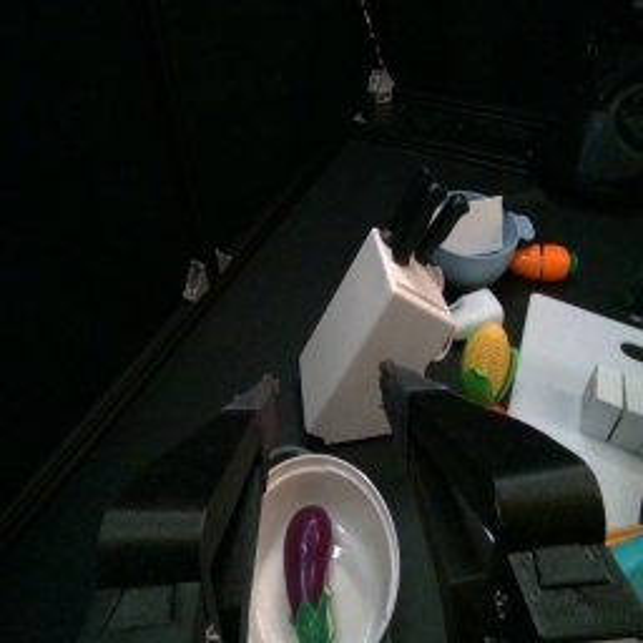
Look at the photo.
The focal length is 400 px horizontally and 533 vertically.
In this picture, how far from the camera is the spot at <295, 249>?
566 mm
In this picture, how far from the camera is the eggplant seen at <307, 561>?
284 mm
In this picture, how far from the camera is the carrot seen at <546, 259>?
485 mm
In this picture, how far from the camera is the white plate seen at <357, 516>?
308 mm
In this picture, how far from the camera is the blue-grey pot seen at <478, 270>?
467 mm
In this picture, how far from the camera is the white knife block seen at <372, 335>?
313 mm
